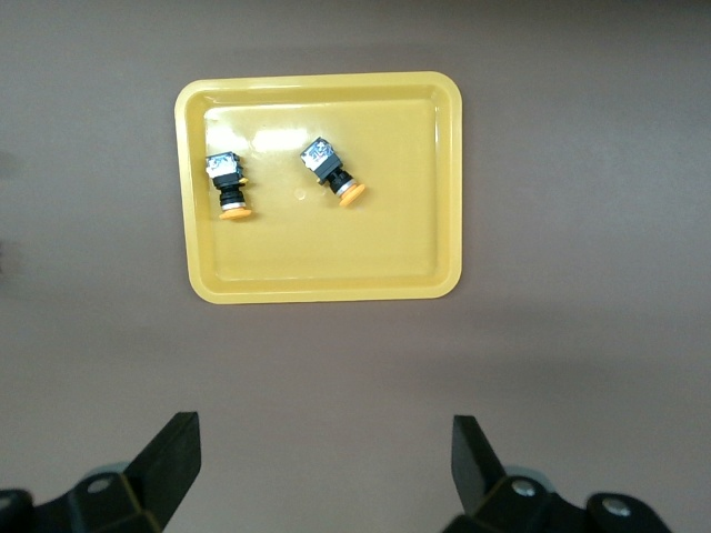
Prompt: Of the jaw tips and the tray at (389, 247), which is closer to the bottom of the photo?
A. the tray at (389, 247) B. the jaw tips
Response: B

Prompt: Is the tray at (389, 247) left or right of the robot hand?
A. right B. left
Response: A

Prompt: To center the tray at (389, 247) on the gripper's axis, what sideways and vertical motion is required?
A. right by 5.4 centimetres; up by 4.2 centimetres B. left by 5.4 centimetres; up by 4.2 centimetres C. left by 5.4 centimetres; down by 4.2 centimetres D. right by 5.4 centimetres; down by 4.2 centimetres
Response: A

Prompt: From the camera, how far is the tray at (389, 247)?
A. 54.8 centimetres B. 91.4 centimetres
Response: A

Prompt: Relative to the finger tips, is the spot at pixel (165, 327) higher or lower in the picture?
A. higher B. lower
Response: A

